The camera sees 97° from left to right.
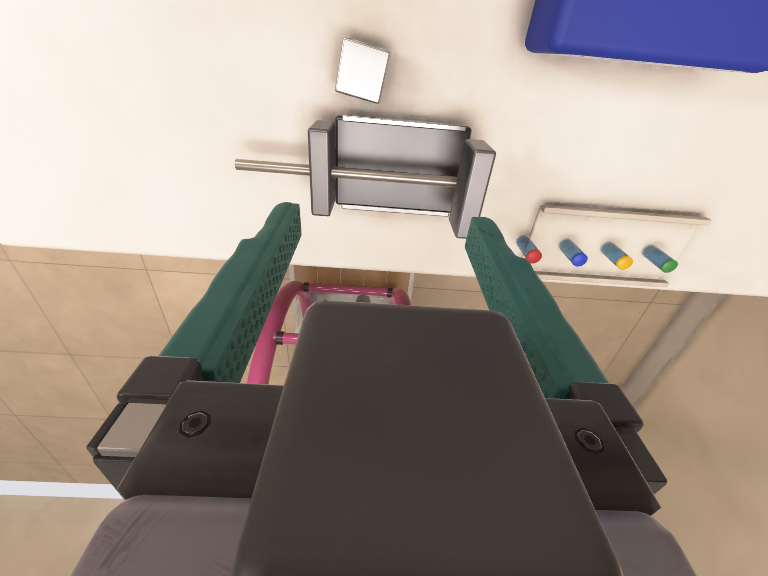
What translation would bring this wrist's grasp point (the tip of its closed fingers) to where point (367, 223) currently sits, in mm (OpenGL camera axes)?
(-27, 72, -375)

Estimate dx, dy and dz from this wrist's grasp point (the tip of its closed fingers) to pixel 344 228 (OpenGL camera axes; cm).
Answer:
(-6.4, 6.5, -38.0)

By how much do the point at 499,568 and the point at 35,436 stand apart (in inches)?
136.80

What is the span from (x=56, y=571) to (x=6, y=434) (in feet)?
3.532

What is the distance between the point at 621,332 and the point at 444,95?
184.4 cm

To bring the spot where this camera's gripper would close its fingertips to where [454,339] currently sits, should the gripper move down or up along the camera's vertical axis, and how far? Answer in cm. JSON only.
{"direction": "down", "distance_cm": 3.7}

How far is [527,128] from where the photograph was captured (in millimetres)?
461

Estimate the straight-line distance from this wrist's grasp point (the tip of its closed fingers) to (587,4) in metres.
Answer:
0.336

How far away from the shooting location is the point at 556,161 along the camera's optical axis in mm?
486

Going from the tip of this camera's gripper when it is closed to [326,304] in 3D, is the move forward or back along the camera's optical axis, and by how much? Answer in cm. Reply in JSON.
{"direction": "back", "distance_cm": 11.6}

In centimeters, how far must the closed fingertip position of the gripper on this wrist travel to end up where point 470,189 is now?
26.3

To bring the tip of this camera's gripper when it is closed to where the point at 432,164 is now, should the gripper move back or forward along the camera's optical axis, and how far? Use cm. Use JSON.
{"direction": "forward", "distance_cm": 30.5}

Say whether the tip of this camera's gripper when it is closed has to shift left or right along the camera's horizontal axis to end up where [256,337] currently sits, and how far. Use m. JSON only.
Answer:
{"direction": "left", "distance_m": 0.040}

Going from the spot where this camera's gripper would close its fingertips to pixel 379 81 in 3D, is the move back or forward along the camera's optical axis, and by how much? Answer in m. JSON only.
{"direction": "forward", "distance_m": 0.231}

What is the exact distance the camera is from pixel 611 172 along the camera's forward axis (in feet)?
1.623

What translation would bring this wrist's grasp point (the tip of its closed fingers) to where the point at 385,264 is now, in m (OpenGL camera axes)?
(0.002, 0.010, -0.418)

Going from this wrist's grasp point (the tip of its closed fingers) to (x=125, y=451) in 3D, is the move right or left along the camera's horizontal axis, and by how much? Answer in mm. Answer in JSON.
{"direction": "left", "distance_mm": 47}

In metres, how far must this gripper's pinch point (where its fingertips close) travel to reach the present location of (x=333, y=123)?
0.326

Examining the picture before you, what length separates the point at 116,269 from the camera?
5.124 ft

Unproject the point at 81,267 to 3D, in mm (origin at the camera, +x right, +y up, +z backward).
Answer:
(-1379, 93, -1556)
